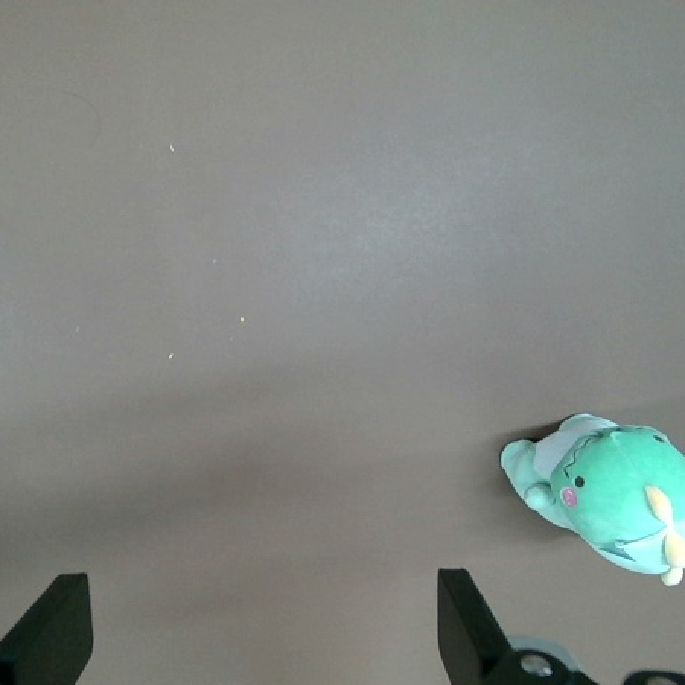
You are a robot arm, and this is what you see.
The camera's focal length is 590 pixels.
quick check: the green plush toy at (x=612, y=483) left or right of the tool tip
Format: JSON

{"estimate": "right"}

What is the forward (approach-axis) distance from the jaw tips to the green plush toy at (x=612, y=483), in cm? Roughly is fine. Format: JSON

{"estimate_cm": 26}

